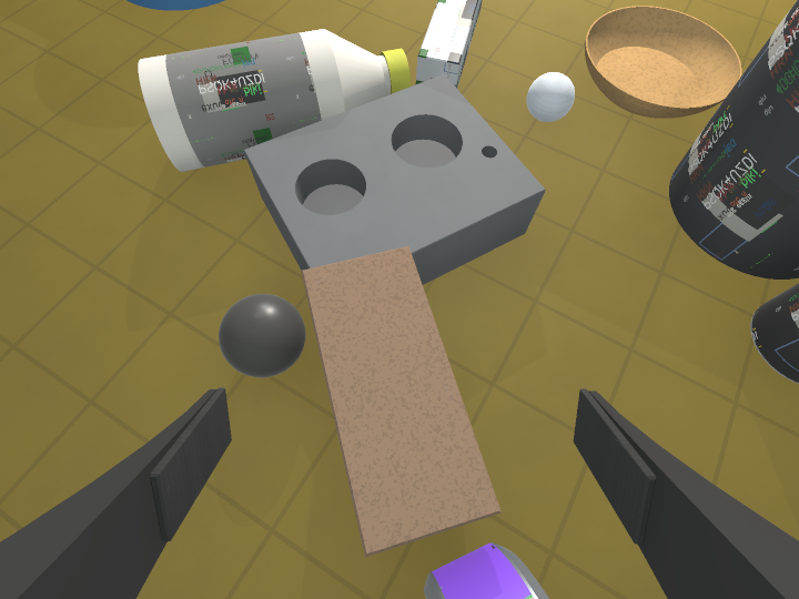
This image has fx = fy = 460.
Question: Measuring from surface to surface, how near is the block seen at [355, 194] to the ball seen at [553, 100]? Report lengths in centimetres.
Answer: around 5.9 centimeters

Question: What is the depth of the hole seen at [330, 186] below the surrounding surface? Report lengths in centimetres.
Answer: around 2.2 centimeters

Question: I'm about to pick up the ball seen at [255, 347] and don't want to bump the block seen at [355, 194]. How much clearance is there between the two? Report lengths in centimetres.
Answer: around 1.4 centimeters

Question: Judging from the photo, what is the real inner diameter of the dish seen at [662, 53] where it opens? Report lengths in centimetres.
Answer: around 10.9 centimeters

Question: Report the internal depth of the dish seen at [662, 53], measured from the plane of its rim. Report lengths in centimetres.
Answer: around 2.3 centimeters

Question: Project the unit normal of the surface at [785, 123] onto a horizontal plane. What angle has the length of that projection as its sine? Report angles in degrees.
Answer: around 88°

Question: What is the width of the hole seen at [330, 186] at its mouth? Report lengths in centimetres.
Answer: around 3.9 centimeters

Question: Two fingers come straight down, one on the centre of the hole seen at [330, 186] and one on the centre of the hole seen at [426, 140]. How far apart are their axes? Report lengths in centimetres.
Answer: around 6.4 centimeters

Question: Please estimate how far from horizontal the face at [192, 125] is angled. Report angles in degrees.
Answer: around 63°

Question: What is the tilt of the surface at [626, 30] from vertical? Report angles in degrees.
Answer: around 39°

